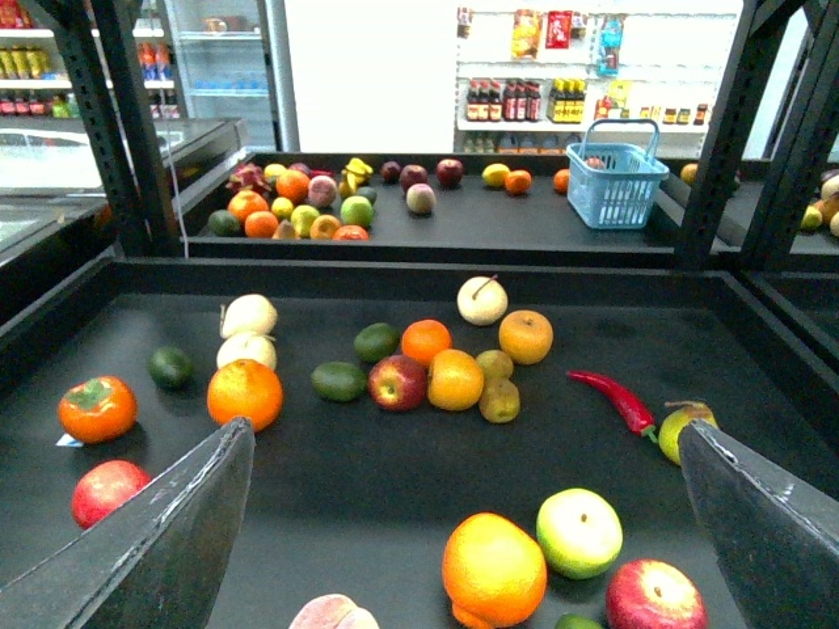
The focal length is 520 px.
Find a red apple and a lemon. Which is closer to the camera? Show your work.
Red apple: pixel (397, 383), depth ~ 70.9 cm
Lemon: pixel (496, 173), depth ~ 158.3 cm
Comparison: 70.9 < 158.3
Answer: red apple
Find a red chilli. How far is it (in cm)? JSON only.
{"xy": [627, 402], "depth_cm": 71.5}
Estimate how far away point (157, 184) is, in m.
0.980
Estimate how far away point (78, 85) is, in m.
0.837
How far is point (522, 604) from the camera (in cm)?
45.5
